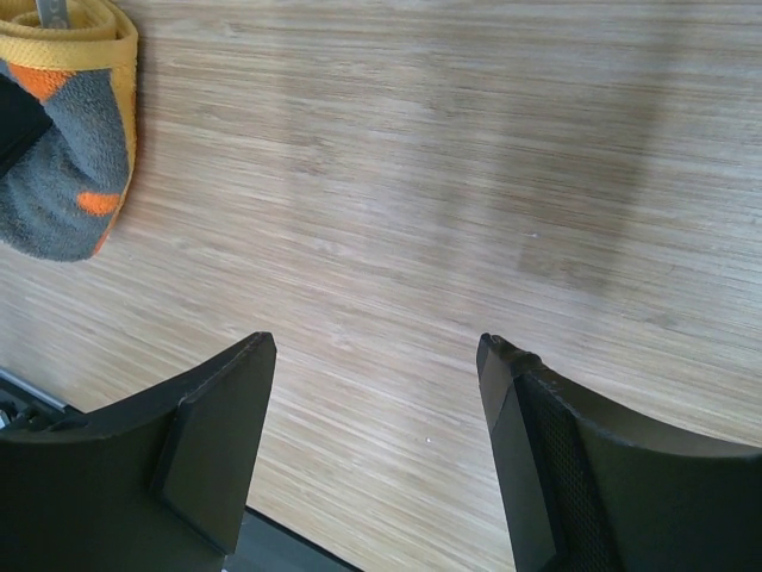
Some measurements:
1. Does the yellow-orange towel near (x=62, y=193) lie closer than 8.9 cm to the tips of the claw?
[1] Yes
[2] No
[2] No
